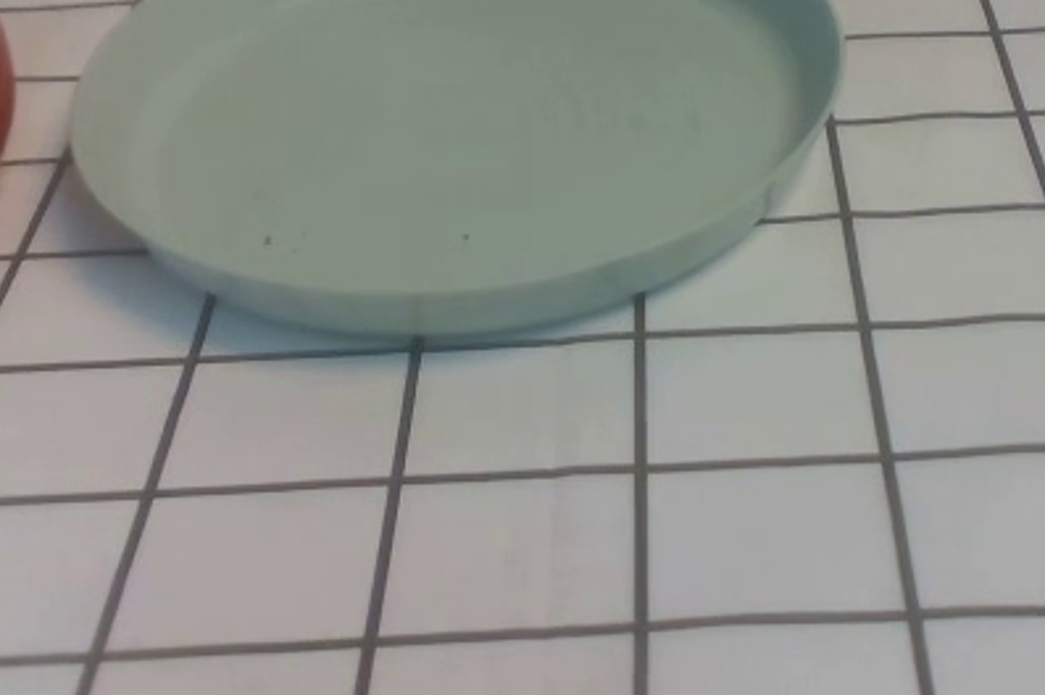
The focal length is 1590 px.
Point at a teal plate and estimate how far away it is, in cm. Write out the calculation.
Pixel: (451, 98)
Edge pixels: (81, 177), (839, 51)
Size in pixels = √((839 - 81)² + (177 - 51)²) = 768 px
Actual size ≈ 19.2 cm
Depth = focal length × actual size / size in pixels = 1590 × 19.2 / 768 = 39.8 cm
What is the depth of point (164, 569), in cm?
31.3
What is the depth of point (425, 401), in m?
0.35
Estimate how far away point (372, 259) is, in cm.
37.9
